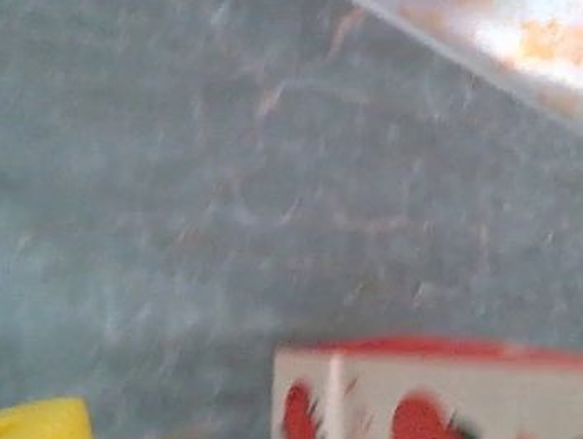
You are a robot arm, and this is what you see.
- I'd like to know how much farther point (485, 310) is than point (127, 145) from where the camera is. Write numbers in words.
- eleven centimetres
- At what distance from the camera does point (326, 246) appear? Write numbers in words.
- thirty-four centimetres
- For point (457, 386) and point (180, 102), whose distance to the camera is larger?
- point (180, 102)
